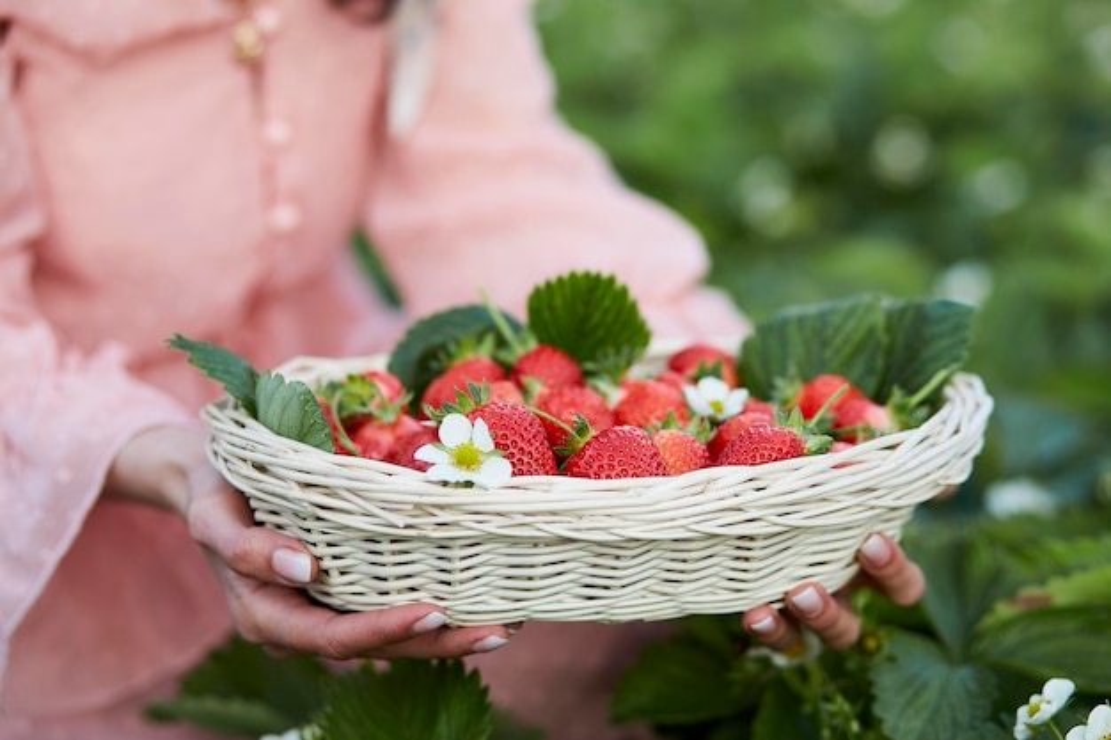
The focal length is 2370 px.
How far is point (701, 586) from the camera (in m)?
0.858
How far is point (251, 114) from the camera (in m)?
1.111
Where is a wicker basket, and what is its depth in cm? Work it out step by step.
Position in the image: (591, 519)
Opposite edges: (256, 519), (969, 471)
Apparent size = √((969 - 256)² + (519 - 471)²) = 715 px
Actual size ≈ 25.5 cm
Depth = focal length · actual size / apparent size = 2370 · 25.5 / 715 = 84.5 cm
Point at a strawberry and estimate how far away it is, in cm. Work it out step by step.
Position in the image: (772, 442)
Opposite edges: (717, 456), (827, 437)
Apparent size = √((827 - 717)² + (456 - 437)²) = 112 px
Actual size ≈ 4.1 cm
Depth = focal length · actual size / apparent size = 2370 · 4.1 / 112 = 86.8 cm
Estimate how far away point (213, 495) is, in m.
0.907
